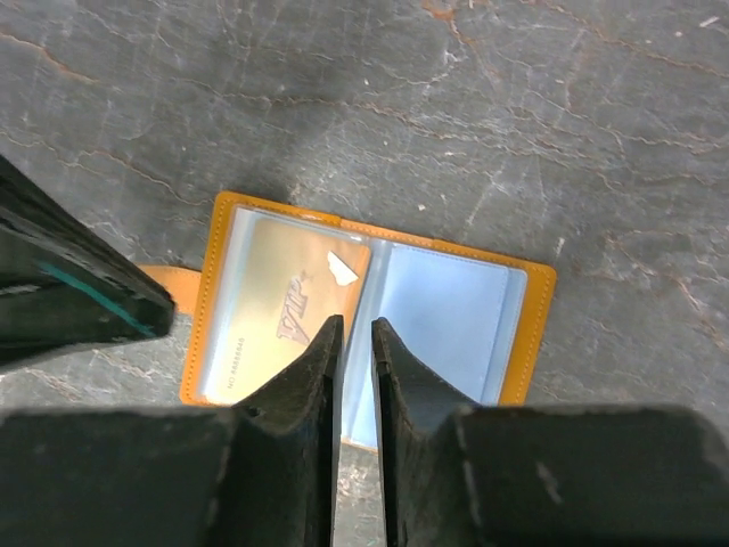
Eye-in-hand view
(1) For this image, determine the depth of the spot at 510,161. Measure in cm. Answer in JSON.
Solution: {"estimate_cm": 20.3}
(2) For this image, determine the depth of the spot at 219,143. Measure in cm. Answer in JSON.
Solution: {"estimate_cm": 21.2}
(3) For this image, determine the depth of the spot at 547,303. Measure in cm. Answer in JSON.
Solution: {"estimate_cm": 20.3}
(4) For this image, determine the depth of the spot at 679,133. Measure in cm. Answer in JSON.
Solution: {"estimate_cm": 19.7}
(5) For this image, determine the depth of the spot at 155,266. Measure in cm. Answer in JSON.
Solution: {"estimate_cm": 21.6}
(6) For this image, determine the depth of the spot at 328,162. Measure in cm. Answer in JSON.
Solution: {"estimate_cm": 20.9}
(7) Tell me the distance from the camera to the spot at 409,60. Measure in cm. Answer in JSON.
Solution: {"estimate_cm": 20.3}
